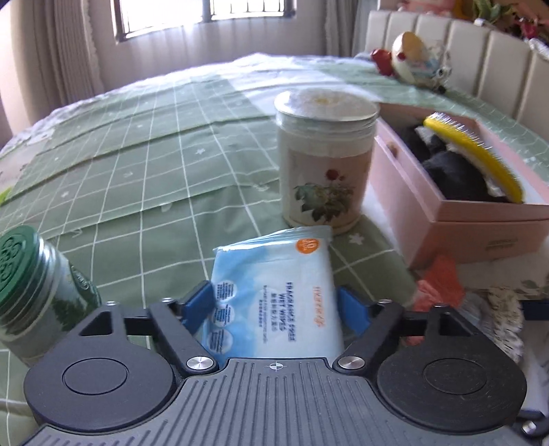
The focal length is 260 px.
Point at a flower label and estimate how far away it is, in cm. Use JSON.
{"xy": [326, 161], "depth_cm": 15.8}
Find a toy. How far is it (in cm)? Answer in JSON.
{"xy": [412, 62], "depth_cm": 60.6}
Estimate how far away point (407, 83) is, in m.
0.673
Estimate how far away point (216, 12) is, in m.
1.382
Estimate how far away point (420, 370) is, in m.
0.053
